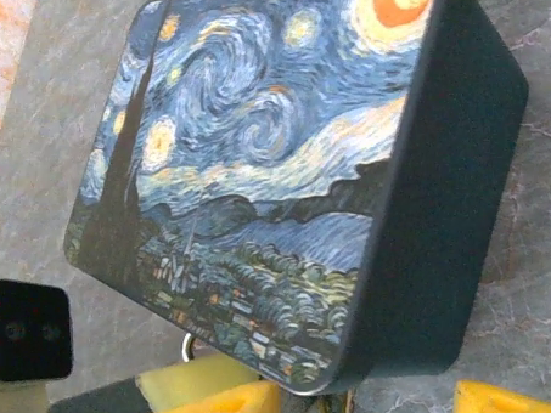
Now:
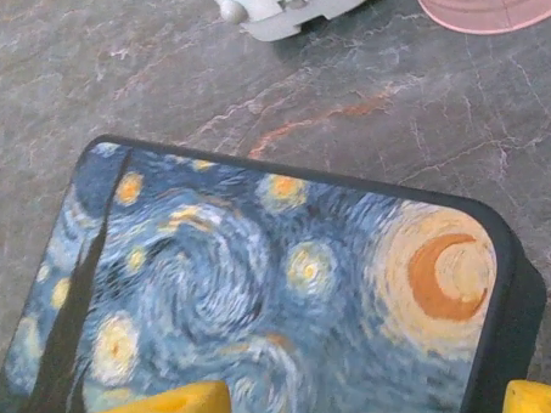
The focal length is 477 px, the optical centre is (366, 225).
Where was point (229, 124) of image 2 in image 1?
hidden
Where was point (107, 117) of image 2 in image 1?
hidden
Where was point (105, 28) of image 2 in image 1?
[128, 11]
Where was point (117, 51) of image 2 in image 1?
hidden
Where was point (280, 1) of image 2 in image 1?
out of view
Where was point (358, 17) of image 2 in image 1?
out of view
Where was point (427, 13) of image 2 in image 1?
out of view
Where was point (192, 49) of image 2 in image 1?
out of view
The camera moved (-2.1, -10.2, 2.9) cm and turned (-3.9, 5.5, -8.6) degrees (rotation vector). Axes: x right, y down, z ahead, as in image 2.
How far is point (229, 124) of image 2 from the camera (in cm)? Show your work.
Match in image 1: hidden, so can't triangulate
Depth by eye: about 26.4 cm
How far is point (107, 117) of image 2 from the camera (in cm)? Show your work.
Match in image 1: hidden, so can't triangulate
Depth by eye: about 32.2 cm
